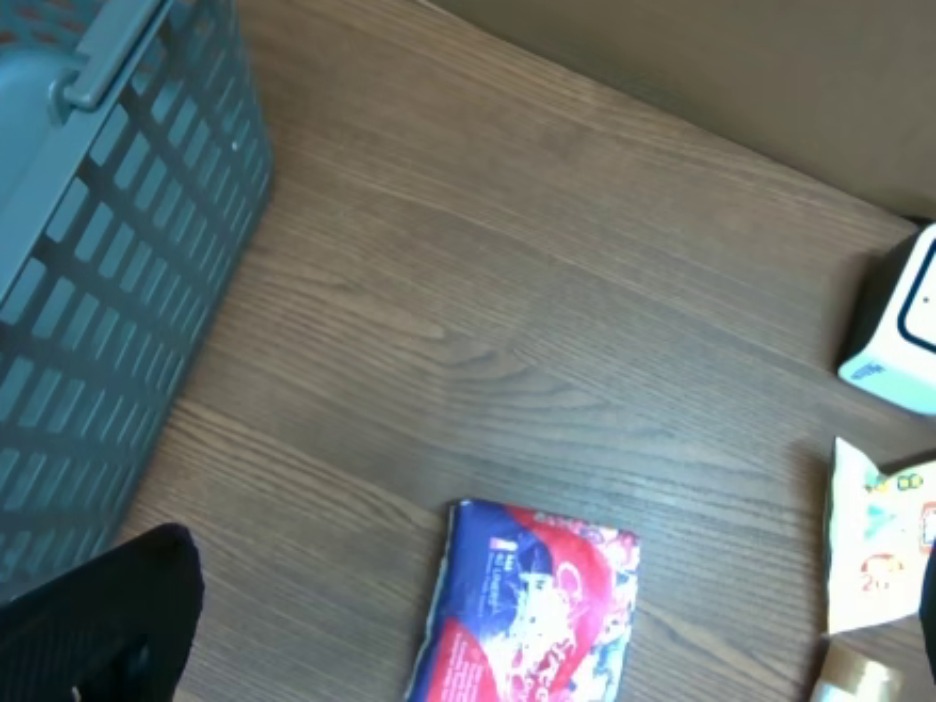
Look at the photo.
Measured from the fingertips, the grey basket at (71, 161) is 250 millimetres away.
